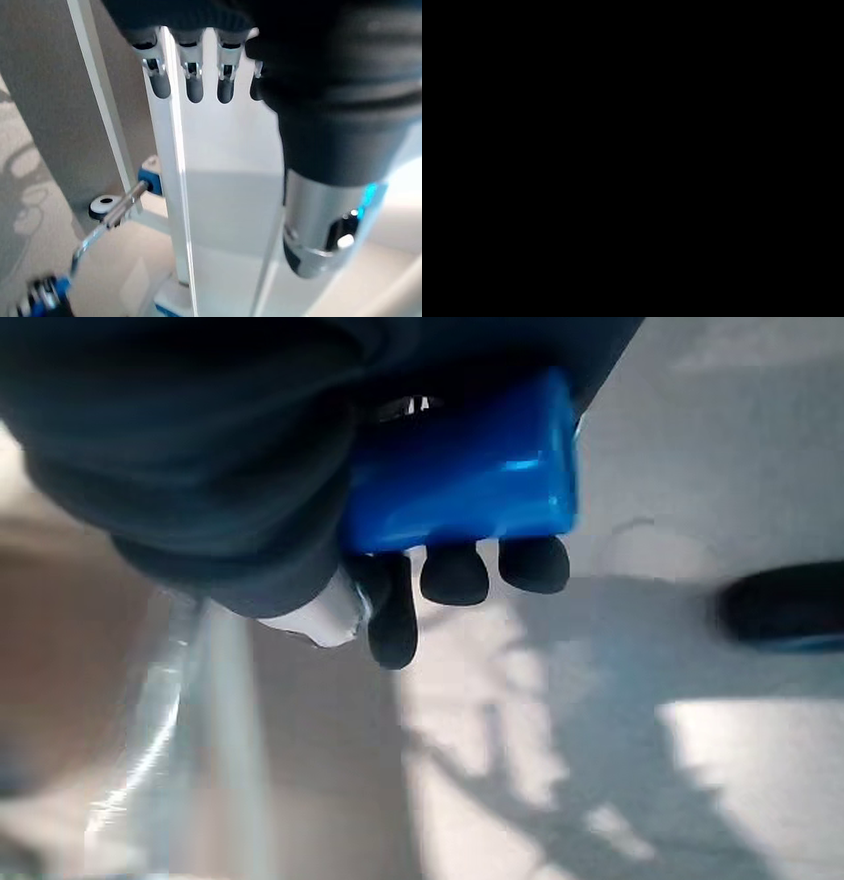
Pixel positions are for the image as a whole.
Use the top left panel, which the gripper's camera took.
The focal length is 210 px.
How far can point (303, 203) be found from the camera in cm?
7.1

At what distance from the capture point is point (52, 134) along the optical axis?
20.98 inches

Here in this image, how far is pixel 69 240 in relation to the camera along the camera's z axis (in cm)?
61.4

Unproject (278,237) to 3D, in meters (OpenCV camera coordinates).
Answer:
(0.075, 0.089, 0.231)

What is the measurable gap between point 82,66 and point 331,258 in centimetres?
67.0

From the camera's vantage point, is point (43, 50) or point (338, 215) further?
point (43, 50)

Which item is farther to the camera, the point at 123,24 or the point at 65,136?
the point at 65,136

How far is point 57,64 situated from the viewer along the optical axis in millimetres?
517

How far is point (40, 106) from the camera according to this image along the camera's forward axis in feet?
1.646

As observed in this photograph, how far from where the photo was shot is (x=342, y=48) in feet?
0.146

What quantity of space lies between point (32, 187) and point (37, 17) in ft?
1.247

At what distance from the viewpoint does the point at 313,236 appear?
75mm

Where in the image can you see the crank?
(102, 223)

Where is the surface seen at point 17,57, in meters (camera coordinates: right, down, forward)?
(-0.403, -0.209, 0.454)

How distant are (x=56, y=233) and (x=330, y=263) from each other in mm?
708

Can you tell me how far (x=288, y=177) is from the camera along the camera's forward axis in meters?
0.073

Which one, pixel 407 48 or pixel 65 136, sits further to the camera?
pixel 65 136

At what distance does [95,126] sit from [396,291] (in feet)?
2.346
